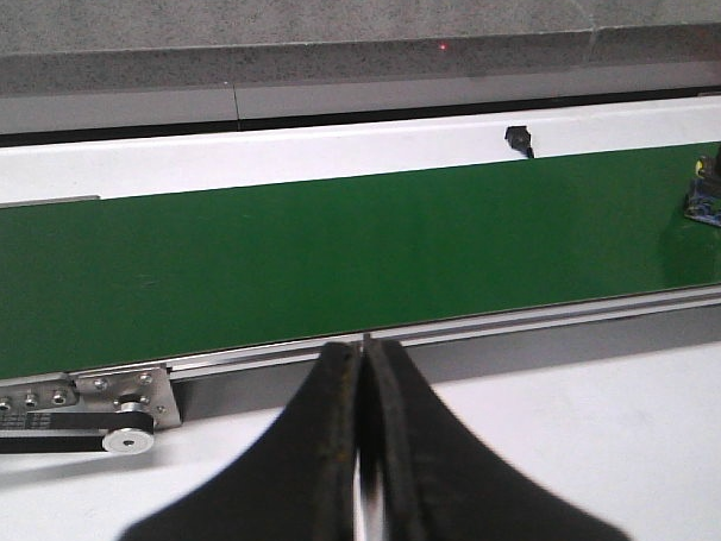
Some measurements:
distance the surface at column 437, row 23 to the surface at column 618, row 348 (centimeters): 36.1
the surface at column 131, row 112 depth value (centimeters): 58.2
the surface at column 618, row 348 camera depth (centimeters): 43.6
the surface at column 437, row 23 depth estimate (centimeters): 58.6
the surface at column 522, row 507 → the surface at column 131, row 112 length (centimeters): 60.4
true distance the surface at column 720, row 396 to the surface at column 351, row 8 (centimeters): 48.2
closest to lens, the surface at column 666, row 476 or the surface at column 522, row 507: surface at column 522, row 507
